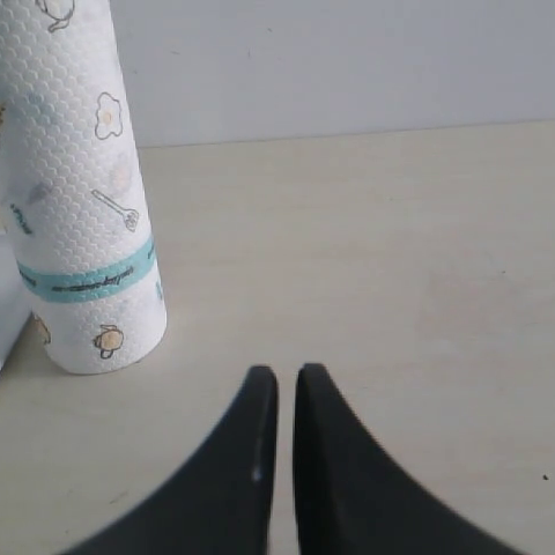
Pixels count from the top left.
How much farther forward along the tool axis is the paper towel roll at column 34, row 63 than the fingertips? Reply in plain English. That'd be 184 mm.
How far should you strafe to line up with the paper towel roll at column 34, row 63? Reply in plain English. 118 mm to the left, roughly.
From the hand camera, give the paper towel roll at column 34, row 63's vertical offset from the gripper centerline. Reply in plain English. Around 61 mm up, I think.
